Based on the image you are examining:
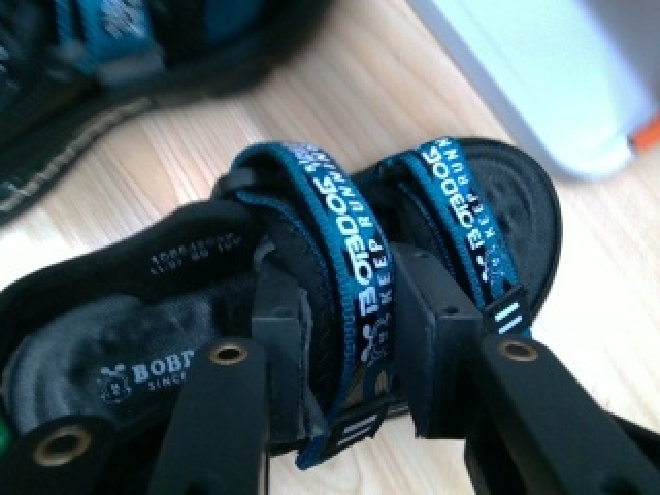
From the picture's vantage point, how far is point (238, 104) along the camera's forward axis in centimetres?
17.6

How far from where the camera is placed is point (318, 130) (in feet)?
0.593

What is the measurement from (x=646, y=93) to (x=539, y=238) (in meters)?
0.100

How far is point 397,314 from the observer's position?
0.294 ft

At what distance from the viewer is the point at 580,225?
7.68 inches

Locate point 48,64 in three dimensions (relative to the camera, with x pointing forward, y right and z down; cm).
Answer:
(10.7, -7.0, -4.5)

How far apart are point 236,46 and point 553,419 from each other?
5.82 inches

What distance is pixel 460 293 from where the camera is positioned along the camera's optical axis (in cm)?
8.1

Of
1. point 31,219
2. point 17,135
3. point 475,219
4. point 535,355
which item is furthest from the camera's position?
point 31,219

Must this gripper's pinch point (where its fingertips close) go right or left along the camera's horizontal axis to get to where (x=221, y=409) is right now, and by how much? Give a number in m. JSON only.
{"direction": "left", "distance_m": 0.017}

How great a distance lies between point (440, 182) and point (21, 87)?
0.364ft

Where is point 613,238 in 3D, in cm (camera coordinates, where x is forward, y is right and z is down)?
(19.7, 12.1, -0.4)

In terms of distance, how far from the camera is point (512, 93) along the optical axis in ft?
0.611

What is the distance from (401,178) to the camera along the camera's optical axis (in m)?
0.119

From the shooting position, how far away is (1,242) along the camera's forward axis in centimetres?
15.8

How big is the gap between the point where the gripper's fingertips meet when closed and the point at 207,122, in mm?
97

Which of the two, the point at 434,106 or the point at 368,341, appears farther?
the point at 434,106

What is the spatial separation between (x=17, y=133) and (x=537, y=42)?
19.7 centimetres

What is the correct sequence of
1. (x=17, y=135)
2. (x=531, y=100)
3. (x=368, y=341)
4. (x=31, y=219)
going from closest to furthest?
(x=368, y=341)
(x=17, y=135)
(x=31, y=219)
(x=531, y=100)

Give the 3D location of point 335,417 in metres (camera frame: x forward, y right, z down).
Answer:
(0.093, 0.001, 0.035)

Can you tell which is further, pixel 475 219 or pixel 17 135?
pixel 17 135

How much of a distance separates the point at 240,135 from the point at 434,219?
9.7 centimetres

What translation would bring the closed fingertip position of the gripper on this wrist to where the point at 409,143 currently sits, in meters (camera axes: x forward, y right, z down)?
(0.074, 0.030, -0.049)

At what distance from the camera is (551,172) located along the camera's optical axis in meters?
0.194

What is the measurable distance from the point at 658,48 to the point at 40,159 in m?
0.248

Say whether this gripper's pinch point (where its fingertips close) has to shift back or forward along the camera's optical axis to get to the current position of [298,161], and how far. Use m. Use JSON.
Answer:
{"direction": "back", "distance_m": 0.017}

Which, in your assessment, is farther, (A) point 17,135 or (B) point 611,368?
(B) point 611,368
